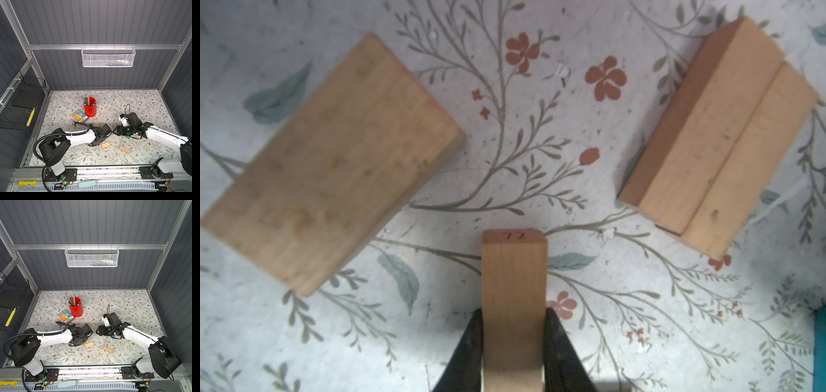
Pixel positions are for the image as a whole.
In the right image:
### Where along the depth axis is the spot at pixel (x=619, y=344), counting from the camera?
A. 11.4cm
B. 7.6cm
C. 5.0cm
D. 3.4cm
A. 11.4cm

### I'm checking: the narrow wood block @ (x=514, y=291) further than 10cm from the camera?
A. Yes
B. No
B. No

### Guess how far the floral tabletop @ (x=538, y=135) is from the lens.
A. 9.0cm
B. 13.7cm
A. 9.0cm

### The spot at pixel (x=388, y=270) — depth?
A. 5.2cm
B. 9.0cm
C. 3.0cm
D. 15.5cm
B. 9.0cm

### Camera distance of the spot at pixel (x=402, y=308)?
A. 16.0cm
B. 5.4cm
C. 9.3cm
C. 9.3cm

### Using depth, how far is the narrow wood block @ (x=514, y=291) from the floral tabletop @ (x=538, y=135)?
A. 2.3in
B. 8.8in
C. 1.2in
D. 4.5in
A. 2.3in

